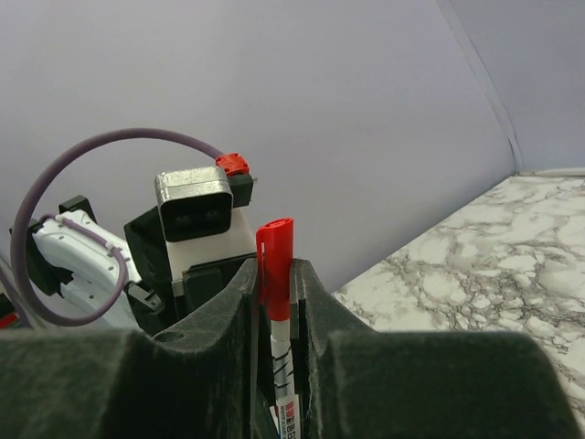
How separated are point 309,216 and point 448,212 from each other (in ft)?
1.095

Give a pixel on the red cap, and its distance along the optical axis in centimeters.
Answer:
(274, 262), 14.1 centimeters

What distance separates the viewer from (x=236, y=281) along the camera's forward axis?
0.114 m

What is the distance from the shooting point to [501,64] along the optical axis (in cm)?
73.9

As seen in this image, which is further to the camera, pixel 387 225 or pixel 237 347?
pixel 387 225

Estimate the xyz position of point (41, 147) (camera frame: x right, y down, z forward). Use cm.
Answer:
(-46.4, -13.5, 65.3)

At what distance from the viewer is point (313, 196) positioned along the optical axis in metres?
0.769

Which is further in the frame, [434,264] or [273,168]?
[273,168]

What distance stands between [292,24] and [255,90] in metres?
0.149

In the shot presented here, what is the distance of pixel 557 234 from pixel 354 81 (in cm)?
46.4

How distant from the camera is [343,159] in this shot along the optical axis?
77.0 cm

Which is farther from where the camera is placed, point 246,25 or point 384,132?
point 384,132

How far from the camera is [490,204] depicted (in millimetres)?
756

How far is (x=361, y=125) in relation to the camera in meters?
0.766

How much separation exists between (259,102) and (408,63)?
1.093 feet

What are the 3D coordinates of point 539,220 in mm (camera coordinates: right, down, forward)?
(422, -1, 612)

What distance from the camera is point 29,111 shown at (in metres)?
0.640

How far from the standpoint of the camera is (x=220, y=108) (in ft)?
2.308
